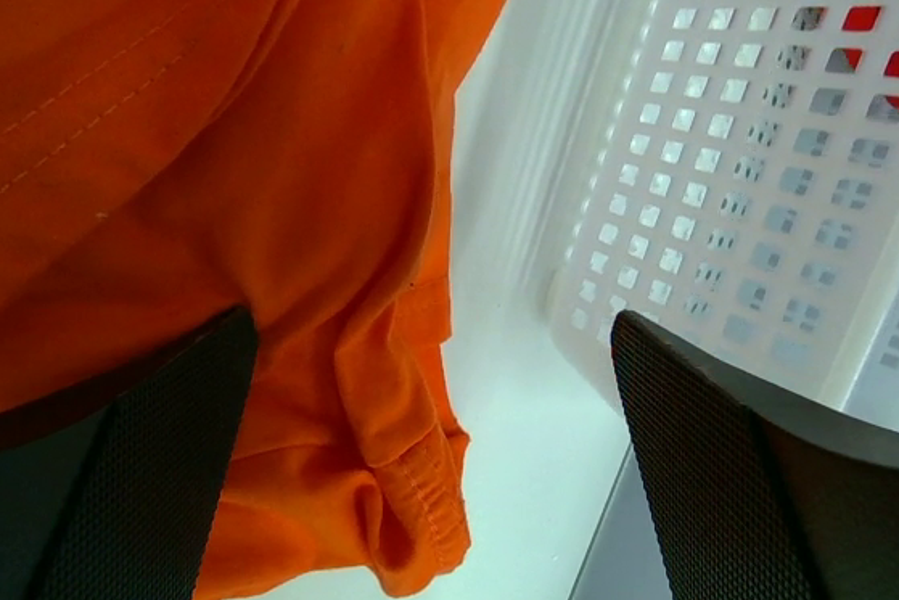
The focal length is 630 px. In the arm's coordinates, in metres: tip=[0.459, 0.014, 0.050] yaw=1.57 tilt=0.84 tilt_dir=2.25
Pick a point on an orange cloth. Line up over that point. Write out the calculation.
Orange cloth: pixel (197, 63)
Spot straight below the gripper: (400, 303)
Gap right in the image ≈ -0.040 m
Gap up in the image ≈ 0.060 m
Image right, in the arm's axes = (cos(yaw), sin(yaw)) = (cos(1.57), sin(1.57)) = (0.001, 1.000)
Image up, in the arm's axes = (-sin(yaw), cos(yaw)) = (-1.000, 0.001)
Move = gap right × image right + gap up × image up = -0.040 × (0.001, 1.000) + 0.060 × (-1.000, 0.001) = (-0.060, -0.040) m
New position = tip + move = (0.459, 0.014) + (-0.060, -0.040) = (0.399, -0.026) m
Length of the move = √((-0.060)² + (-0.040)²) = 0.072 m
Lined up to begin with (within 0.02 m)? 0.072 ≥ 0.02, so no
